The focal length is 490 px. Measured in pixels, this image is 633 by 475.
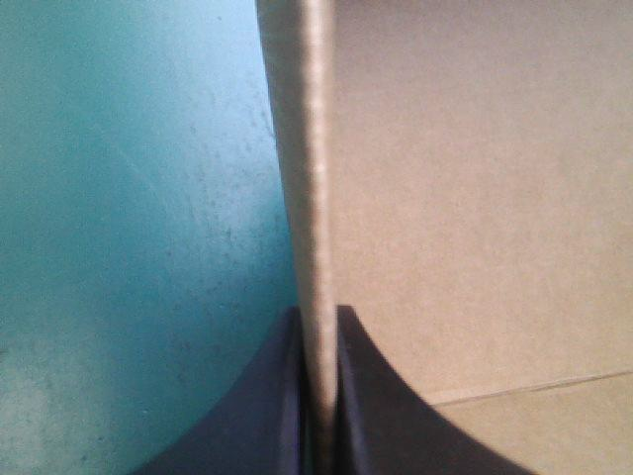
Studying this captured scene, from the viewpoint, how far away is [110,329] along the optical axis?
30.0 centimetres

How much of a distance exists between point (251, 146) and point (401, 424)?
271mm

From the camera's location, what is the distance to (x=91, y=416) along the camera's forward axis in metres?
0.293

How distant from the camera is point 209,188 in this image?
1.044 feet

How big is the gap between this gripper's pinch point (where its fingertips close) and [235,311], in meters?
0.198

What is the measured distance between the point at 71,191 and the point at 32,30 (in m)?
0.110

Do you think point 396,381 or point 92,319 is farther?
point 92,319

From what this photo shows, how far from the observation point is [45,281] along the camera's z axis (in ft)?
0.985

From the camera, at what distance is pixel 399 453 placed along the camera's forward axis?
6.2cm

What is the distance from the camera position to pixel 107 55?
0.323m

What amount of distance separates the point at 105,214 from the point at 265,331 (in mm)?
125

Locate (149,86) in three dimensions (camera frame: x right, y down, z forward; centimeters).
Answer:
(-10.7, -8.3, 32.3)

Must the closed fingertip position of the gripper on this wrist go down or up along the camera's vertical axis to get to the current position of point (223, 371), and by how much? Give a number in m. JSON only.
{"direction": "down", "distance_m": 0.067}

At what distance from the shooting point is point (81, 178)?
31.1cm

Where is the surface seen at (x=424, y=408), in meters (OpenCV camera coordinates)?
(0.017, 0.030, 0.075)

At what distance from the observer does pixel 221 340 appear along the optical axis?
12.05 inches

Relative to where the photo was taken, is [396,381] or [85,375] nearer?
[396,381]

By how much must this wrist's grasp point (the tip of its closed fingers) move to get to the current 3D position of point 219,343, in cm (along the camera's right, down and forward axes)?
(-6.0, 5.0, 18.6)

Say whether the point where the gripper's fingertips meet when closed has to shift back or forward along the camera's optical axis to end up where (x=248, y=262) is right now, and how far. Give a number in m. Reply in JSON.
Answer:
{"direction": "forward", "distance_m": 0.194}

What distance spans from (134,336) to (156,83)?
0.535 feet

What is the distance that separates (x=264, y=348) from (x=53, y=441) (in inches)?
10.38

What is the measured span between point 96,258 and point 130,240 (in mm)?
22

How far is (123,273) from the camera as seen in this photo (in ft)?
1.002

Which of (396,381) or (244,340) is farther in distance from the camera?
(244,340)

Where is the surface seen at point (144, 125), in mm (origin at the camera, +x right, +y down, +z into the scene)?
(-109, -57, 319)
